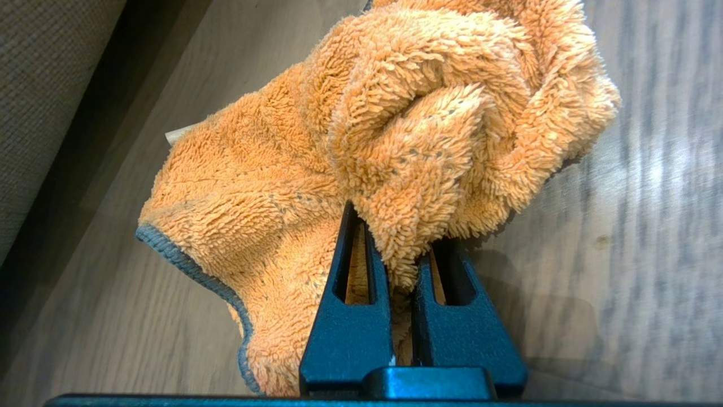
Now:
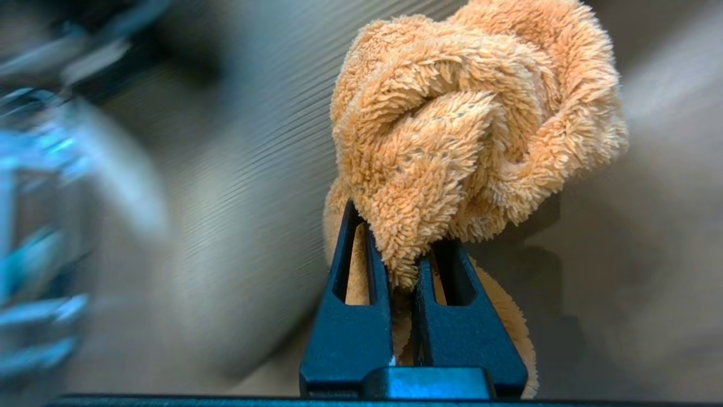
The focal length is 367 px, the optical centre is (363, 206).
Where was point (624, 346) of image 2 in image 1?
out of view
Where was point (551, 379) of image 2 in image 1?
out of view
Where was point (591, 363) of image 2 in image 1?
out of view
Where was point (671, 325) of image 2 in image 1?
out of view
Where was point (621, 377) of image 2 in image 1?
out of view
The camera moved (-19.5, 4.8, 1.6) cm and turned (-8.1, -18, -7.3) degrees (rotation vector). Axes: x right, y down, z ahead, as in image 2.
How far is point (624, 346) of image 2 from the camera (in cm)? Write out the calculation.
In image 1: out of view, so can't triangulate
Depth by eye ≈ 19.4 cm
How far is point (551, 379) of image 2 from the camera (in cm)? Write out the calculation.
In image 1: out of view, so can't triangulate
Depth by eye ≈ 21.8 cm
